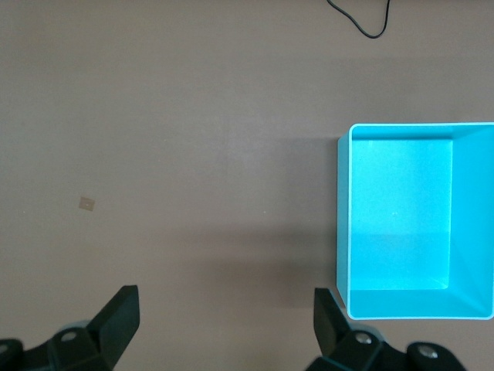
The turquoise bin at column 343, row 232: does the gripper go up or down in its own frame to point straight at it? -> down
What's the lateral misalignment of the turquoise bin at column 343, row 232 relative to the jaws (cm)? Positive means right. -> 17.9
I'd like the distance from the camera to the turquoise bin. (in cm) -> 51.9
